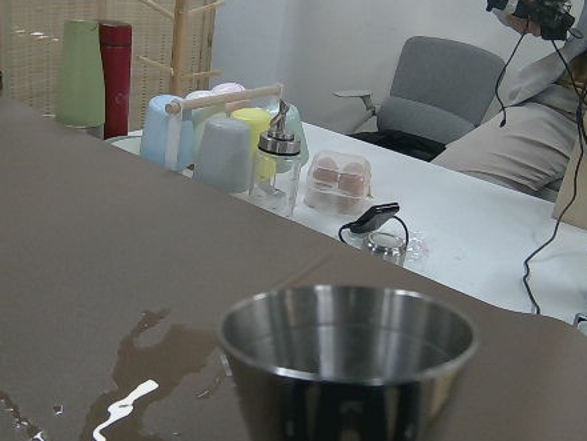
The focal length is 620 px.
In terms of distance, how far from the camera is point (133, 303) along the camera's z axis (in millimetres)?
487

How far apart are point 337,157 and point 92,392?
2.341 ft

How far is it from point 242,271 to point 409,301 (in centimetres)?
31.8

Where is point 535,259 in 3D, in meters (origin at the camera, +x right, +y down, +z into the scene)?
(0.362, 0.058, 0.930)

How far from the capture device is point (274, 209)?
74.8 cm

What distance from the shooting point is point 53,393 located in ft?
1.26

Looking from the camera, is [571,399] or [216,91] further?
[216,91]

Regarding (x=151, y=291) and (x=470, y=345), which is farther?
(x=151, y=291)

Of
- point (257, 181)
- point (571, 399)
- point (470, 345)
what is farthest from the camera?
point (257, 181)

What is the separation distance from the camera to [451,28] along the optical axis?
234.8 cm

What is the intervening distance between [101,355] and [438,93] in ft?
6.75

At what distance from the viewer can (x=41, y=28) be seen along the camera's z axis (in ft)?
4.90

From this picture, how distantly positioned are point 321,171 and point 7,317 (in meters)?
0.63

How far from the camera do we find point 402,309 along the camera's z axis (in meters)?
0.26

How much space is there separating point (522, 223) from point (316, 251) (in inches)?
22.64

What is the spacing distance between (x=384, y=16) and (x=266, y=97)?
1719 mm

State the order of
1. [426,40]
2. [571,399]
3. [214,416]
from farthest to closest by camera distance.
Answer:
[426,40], [571,399], [214,416]

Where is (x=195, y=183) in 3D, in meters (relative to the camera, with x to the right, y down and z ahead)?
(-0.116, -0.044, 0.726)

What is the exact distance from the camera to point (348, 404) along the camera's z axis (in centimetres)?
20.6

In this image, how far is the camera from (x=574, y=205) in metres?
1.07

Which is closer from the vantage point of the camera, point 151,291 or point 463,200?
point 151,291

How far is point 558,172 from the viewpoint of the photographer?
1.39 m

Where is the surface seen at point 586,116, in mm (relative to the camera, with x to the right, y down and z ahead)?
(484, -172, 1025)
